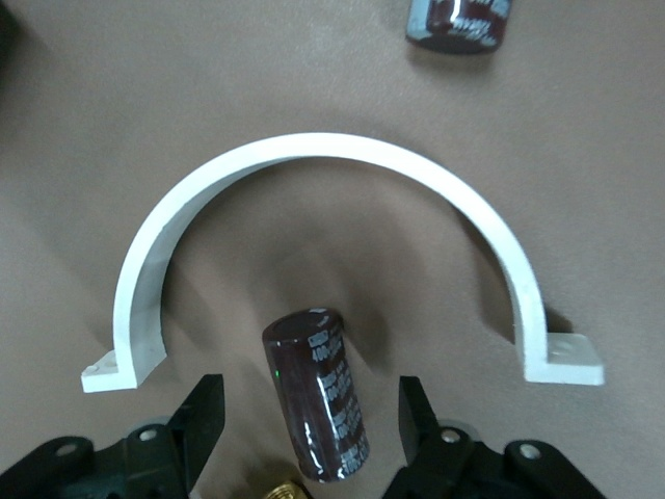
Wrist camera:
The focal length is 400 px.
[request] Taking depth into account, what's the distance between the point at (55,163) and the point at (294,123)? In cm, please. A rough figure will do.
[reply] 10
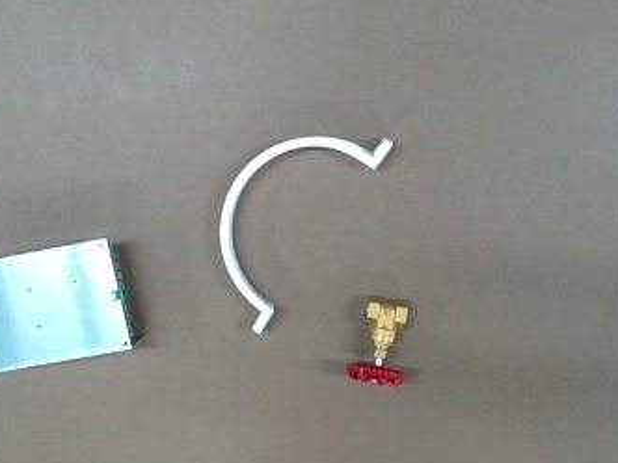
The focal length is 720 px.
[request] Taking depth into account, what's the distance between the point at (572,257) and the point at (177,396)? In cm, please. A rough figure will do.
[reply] 37
